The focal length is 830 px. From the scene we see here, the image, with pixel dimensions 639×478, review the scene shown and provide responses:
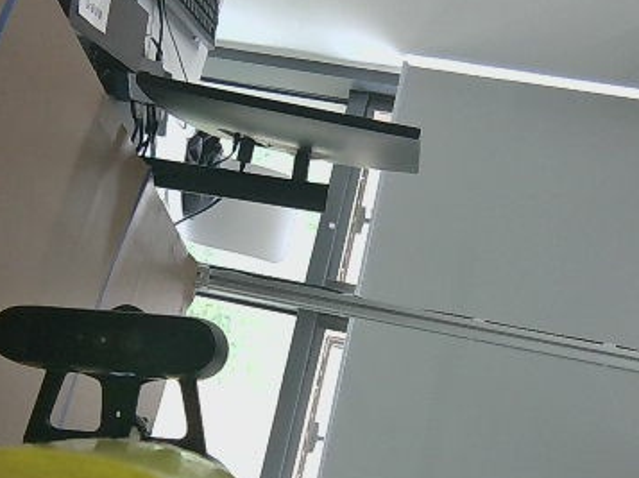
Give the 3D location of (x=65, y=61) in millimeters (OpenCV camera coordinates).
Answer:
(-246, -172, 808)

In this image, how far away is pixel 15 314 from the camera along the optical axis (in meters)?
0.312

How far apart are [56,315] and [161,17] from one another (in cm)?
105.9

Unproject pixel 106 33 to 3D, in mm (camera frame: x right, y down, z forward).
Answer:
(-250, -241, 982)

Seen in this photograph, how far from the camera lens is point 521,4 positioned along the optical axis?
254.3cm

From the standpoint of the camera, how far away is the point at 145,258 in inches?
45.30

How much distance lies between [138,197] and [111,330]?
78.7 cm

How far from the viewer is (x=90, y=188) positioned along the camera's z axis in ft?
3.024

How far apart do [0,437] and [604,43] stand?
2.350 m

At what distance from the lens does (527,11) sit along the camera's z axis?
101.52 inches

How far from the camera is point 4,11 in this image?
2.251 feet

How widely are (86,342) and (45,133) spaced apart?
53.2 centimetres

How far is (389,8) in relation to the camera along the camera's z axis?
2.709m

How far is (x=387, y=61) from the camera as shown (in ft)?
9.974

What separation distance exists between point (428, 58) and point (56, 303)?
2.295 meters

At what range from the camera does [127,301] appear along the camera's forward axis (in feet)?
3.622

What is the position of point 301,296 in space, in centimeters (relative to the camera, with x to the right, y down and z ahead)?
(-3.1, 10.0, 144.5)
